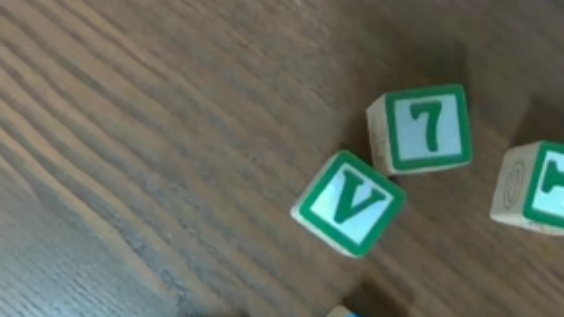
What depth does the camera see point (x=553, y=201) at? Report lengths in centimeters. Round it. 25
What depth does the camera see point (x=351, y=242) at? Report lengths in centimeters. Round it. 24
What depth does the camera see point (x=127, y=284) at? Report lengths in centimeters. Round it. 26
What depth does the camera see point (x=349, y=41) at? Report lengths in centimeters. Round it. 28
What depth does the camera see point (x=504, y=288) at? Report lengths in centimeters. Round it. 28
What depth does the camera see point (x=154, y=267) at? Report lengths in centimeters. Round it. 26
